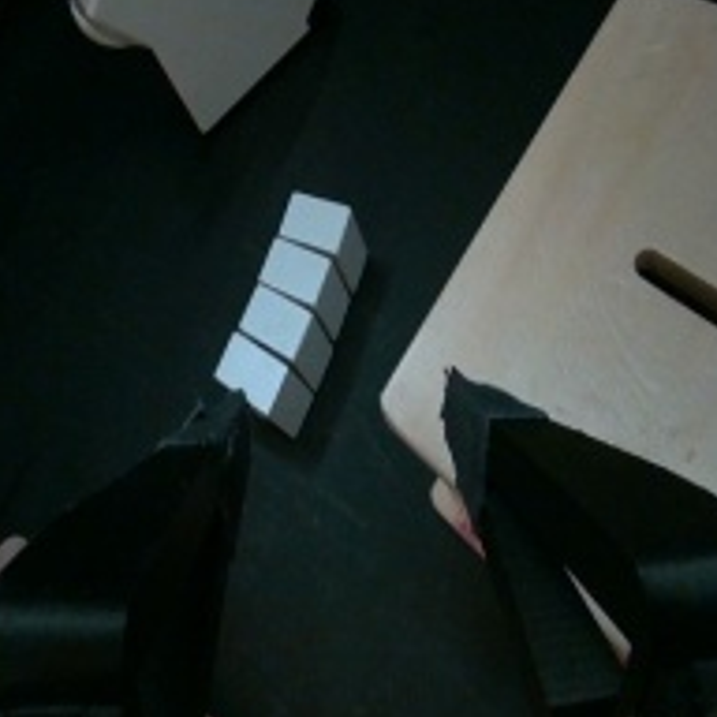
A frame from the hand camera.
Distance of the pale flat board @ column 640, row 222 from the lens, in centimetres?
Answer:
18.5 centimetres
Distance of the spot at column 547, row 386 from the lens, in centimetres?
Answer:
18.0 centimetres
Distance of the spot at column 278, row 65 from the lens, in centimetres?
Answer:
38.6 centimetres
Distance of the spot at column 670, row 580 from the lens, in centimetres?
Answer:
6.4 centimetres
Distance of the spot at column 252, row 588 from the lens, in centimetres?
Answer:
28.8 centimetres
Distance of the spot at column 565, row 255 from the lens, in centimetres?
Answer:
18.9 centimetres
